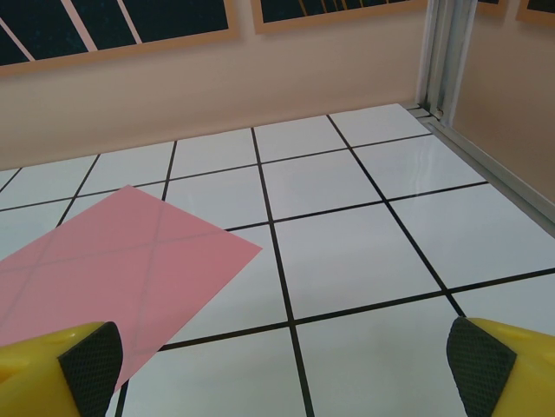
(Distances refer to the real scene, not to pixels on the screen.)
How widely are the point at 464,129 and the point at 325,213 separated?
0.27 m

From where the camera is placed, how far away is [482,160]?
13.14 inches

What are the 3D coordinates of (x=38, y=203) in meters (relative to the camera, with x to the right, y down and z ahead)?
(-0.254, -0.009, 0.361)

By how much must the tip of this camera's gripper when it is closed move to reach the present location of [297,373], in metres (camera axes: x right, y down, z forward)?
(0.009, 0.055, 0.096)

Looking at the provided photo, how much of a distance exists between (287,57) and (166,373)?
1.258ft

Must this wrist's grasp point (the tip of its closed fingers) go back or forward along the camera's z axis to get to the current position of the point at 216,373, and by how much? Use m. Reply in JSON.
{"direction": "forward", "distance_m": 0.101}

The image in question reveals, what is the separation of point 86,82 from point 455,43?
458 millimetres

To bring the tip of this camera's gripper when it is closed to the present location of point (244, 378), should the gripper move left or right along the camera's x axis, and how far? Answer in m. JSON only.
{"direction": "left", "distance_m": 0.021}

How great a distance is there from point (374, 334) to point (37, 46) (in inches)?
18.40

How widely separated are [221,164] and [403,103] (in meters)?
0.28

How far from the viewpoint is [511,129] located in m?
0.35

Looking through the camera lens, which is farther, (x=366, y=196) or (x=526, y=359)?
(x=366, y=196)

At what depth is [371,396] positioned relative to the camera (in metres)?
0.17

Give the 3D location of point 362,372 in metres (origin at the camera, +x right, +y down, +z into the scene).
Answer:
(0.047, 0.087, 0.185)

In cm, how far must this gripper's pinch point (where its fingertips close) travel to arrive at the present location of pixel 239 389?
11.4

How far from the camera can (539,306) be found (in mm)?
204

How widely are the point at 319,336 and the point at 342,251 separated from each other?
7.3cm

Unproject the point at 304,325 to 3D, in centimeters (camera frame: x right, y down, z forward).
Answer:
(1.7, 7.0, 21.2)

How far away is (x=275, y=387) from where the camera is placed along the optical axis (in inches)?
7.26

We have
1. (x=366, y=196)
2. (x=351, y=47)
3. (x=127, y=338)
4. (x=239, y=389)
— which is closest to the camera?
(x=239, y=389)

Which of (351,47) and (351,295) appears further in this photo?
(351,47)

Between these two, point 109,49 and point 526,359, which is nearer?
point 526,359

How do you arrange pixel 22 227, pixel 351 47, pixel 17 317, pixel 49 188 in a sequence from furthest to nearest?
1. pixel 351 47
2. pixel 49 188
3. pixel 22 227
4. pixel 17 317

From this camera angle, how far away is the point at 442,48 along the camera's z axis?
16.85 inches

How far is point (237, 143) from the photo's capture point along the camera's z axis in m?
0.42

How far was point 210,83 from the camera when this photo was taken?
0.44m

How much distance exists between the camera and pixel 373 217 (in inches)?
11.16
